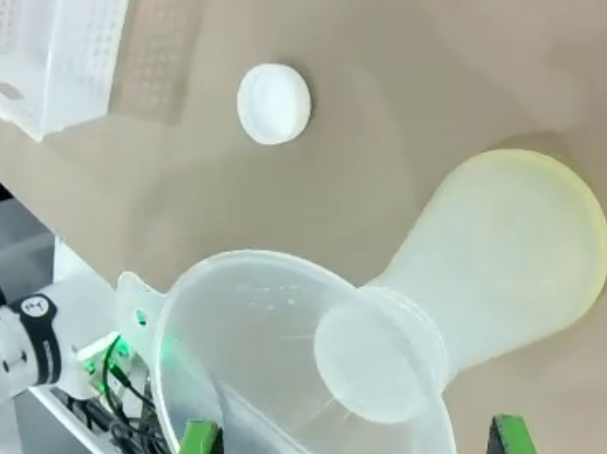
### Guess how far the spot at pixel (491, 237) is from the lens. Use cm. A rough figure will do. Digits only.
24

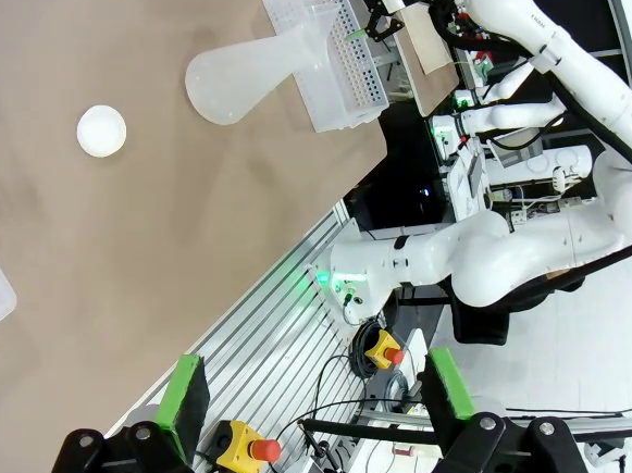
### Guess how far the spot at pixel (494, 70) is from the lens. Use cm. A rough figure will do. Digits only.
405

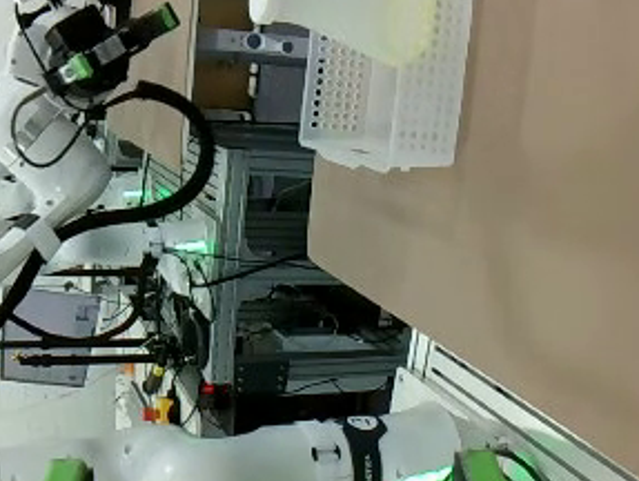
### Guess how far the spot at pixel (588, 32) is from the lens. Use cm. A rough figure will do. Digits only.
57

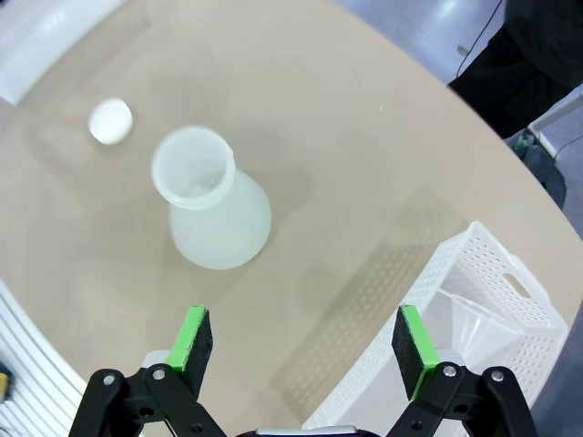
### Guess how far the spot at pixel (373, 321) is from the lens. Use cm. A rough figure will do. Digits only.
34

